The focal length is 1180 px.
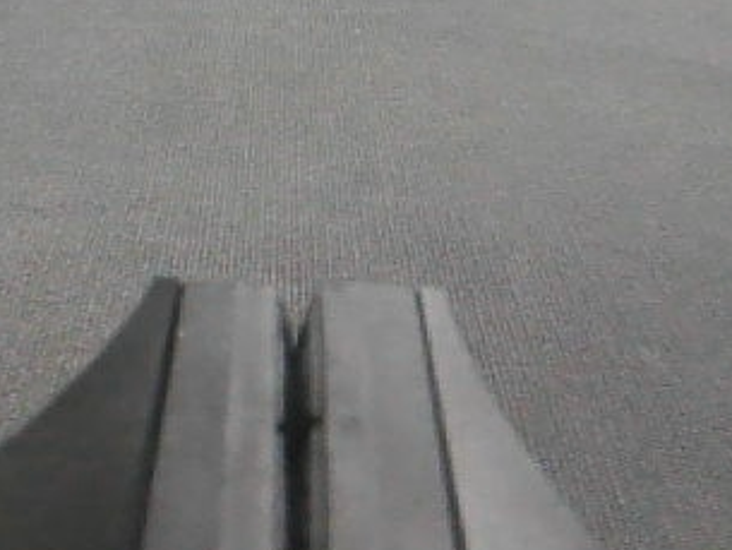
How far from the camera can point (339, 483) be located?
88 mm

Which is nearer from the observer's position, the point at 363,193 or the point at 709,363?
the point at 709,363

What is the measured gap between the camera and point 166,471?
85mm

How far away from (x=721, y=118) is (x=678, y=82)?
44 mm

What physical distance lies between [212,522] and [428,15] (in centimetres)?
59.9

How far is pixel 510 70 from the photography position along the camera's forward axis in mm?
591

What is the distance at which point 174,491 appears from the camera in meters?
0.083

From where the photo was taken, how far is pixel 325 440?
9.2 cm

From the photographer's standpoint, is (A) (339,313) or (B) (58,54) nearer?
(A) (339,313)

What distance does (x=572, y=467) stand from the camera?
13.22 inches

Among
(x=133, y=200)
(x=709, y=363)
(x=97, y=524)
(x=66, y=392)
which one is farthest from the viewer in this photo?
(x=133, y=200)

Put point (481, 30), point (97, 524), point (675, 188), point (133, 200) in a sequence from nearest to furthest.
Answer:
point (97, 524), point (133, 200), point (675, 188), point (481, 30)

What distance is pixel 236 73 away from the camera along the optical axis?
55.7 centimetres

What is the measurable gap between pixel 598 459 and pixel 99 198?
0.205m

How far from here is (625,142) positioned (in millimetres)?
528

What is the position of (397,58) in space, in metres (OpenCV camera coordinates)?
(0.016, -0.109, 0.595)

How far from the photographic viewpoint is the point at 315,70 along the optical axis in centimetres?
56.8

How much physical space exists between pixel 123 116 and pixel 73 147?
38 millimetres

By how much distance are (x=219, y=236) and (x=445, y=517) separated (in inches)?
13.45

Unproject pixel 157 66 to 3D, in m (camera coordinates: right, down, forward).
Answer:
(-0.100, -0.100, 0.558)

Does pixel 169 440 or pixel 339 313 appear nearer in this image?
pixel 169 440

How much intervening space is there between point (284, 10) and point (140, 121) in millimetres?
173

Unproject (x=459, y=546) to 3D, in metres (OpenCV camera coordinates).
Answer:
(0.006, 0.018, 0.084)
